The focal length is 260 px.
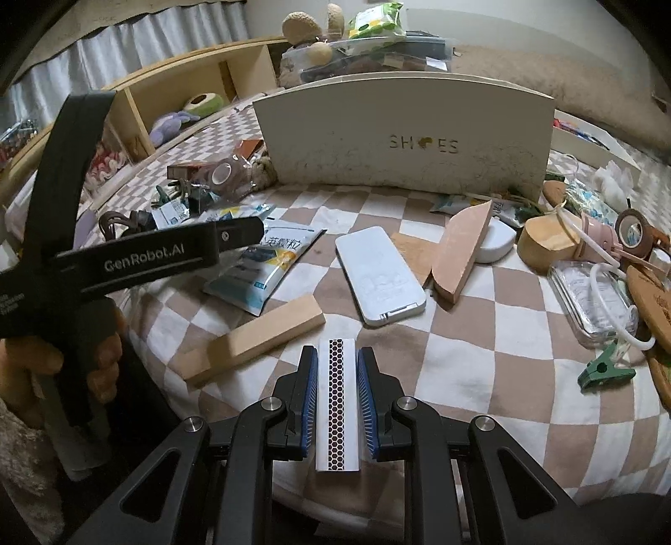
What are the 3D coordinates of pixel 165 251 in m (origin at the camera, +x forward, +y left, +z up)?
(0.081, 0.065, 0.014)

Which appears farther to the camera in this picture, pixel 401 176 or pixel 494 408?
pixel 401 176

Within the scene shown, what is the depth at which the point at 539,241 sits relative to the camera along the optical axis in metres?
0.145

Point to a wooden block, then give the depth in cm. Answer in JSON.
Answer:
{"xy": [256, 340], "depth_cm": 14.1}

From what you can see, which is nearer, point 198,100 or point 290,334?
point 290,334

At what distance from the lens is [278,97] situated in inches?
8.31

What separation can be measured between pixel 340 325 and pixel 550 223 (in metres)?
0.187

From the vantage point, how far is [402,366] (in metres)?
0.127

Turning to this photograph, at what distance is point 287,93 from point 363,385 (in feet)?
0.876

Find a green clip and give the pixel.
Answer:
[604,369]

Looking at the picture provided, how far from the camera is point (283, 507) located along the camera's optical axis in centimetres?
8.9

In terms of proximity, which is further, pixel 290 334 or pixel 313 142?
pixel 313 142

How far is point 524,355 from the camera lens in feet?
0.372

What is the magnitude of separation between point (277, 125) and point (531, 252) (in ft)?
0.905

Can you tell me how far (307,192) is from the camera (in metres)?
0.274

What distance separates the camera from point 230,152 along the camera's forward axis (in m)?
0.444

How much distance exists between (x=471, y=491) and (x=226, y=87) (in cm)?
145.8

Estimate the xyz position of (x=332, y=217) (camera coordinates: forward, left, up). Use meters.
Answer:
(0.229, 0.005, 0.064)

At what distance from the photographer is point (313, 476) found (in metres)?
0.097

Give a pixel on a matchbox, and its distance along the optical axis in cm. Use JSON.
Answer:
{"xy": [336, 398], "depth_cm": 10.2}

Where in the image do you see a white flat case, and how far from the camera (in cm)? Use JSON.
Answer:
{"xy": [380, 277], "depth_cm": 15.9}
